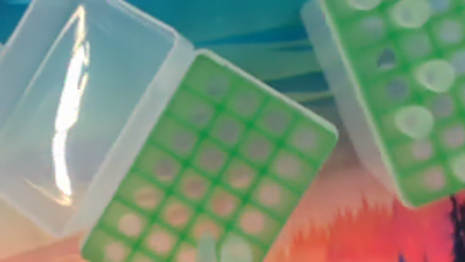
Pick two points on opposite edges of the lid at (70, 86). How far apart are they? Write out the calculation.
Actual span ~ 15.7 cm
Edges: (2, 196), (123, 2)
Apparent span = sqrt((123 - 2)**2 + (196 - 2)**2) = 229 px
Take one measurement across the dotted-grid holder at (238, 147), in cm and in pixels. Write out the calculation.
Actual span ~ 8.2 cm
Edges: (141, 151), (278, 234)
Apparent span = sqrt((278 - 141)**2 + (234 - 151)**2) = 160 px
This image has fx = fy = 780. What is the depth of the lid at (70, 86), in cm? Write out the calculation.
Depth = focal length * actual span / apparent span = 780 * 15.7 / 229 = 53.5 cm
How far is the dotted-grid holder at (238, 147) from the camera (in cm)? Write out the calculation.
Depth = focal length * actual span / apparent span = 780 * 8.2 / 160 = 40.0 cm
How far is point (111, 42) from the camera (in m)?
0.527
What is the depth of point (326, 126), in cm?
40.0
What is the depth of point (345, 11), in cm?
39.2
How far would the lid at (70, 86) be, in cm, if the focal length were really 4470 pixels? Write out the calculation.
Depth = focal length * actual span / apparent span = 4470 * 15.7 / 229 = 306.5 cm
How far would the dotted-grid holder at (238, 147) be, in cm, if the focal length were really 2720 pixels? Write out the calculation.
Depth = focal length * actual span / apparent span = 2720 * 8.2 / 160 = 139.4 cm
